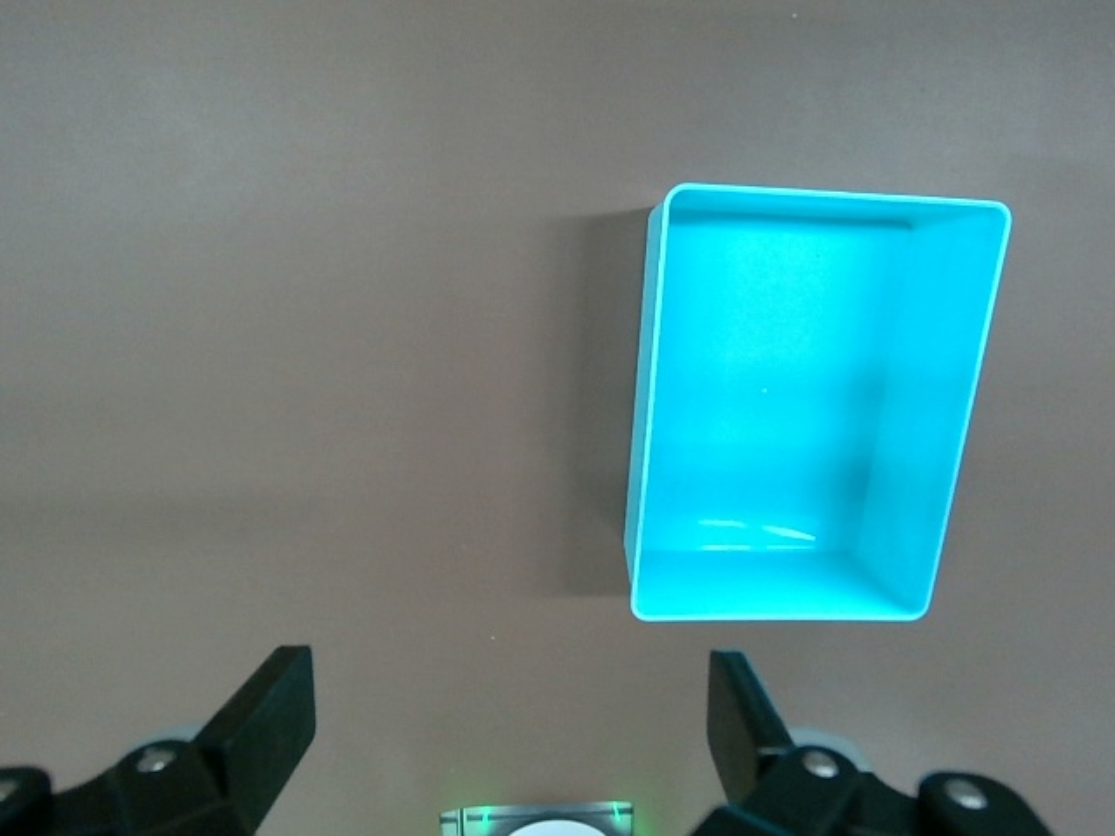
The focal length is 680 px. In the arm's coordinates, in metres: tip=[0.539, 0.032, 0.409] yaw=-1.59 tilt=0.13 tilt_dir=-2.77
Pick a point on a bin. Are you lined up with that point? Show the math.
Bin: pixel (648, 418)
Going straight down, the gripper lands at: (518, 375)
Gap right in the picture ~ 0.092 m
Gap up in the picture ~ -0.016 m
Picture right, in the arm's axes = (cos(yaw), sin(yaw)) = (cos(-1.59), sin(-1.59)) = (-0.019, -1.000)
Picture up, in the arm's axes = (-sin(yaw), cos(yaw)) = (1.000, -0.019)
Move = gap right * picture right + gap up * picture up = 0.092 * (-0.019, -1.000) + (-0.016) * (1.000, -0.019) = (-0.018, -0.092) m
Goal = tip + move = (0.539, 0.032) + (-0.018, -0.092) = (0.521, -0.060) m
Distance to move = sqrt((-0.018)**2 + (-0.092)**2) = 0.094 m
Lined up (within 0.02 m)? 0.094 >= 0.02, so no
